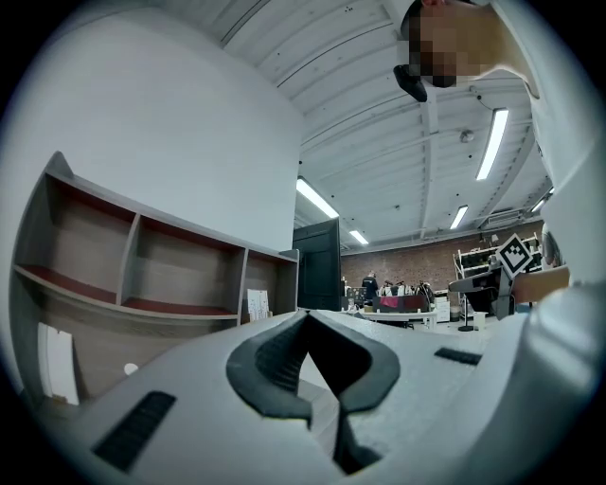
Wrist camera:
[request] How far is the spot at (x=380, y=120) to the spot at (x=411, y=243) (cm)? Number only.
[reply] 423
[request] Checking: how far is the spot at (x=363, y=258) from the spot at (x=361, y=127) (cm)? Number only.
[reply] 438
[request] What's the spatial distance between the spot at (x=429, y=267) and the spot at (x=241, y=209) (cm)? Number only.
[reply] 535
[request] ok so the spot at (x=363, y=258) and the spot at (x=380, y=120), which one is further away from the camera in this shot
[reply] spot at (x=363, y=258)
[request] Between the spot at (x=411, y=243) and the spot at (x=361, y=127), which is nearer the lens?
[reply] spot at (x=361, y=127)
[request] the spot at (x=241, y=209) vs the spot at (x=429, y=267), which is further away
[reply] spot at (x=429, y=267)
